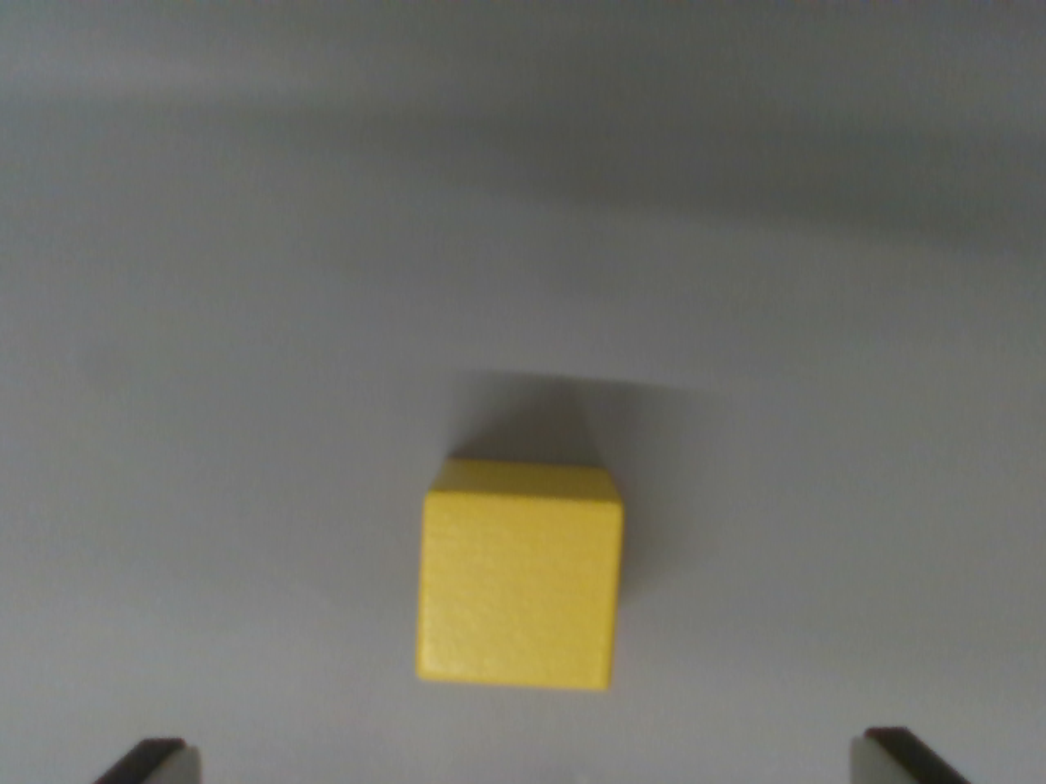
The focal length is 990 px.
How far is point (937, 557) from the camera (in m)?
0.260
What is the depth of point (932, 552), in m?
0.260
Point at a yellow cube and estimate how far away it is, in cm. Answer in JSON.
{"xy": [520, 538], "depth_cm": 21.7}
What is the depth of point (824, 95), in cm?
24.3
